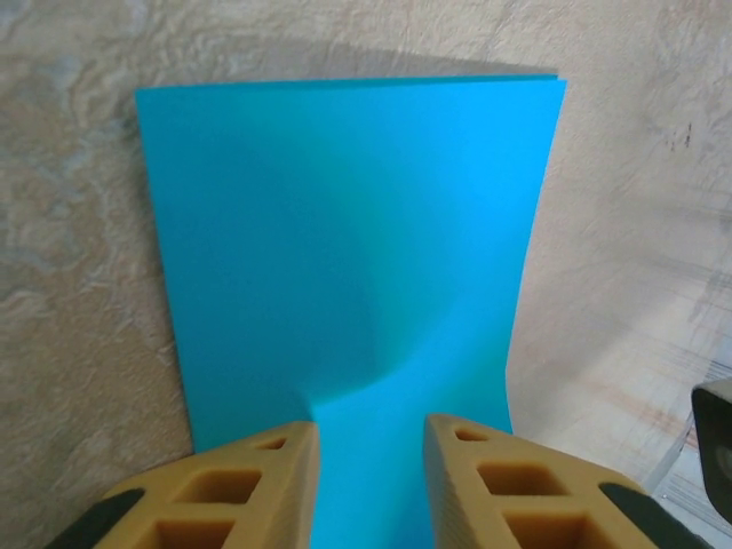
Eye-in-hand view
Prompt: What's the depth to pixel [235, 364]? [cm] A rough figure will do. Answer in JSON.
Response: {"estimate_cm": 7}

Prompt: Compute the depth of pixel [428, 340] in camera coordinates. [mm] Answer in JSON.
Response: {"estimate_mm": 108}

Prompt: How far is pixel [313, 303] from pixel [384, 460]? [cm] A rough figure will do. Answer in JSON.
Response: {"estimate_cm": 6}

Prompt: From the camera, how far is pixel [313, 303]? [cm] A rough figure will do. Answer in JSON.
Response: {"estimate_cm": 8}

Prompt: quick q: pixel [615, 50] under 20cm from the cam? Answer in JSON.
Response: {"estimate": true}

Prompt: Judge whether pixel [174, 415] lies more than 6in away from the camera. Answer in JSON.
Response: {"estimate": false}

